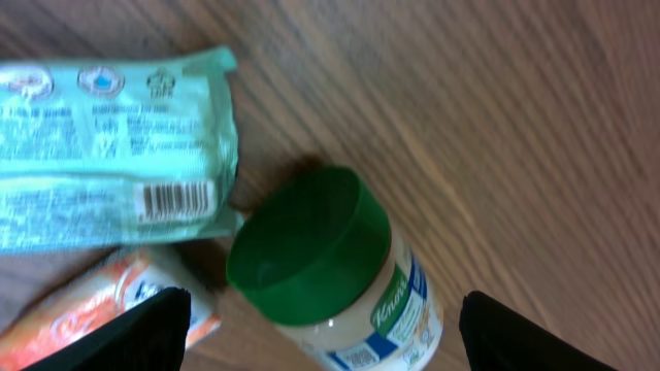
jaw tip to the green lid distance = 2.6 centimetres
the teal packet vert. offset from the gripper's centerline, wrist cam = 3.7 centimetres up
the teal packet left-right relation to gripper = Left
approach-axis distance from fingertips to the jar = 1.9 centimetres
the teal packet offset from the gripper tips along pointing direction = 4.2 centimetres
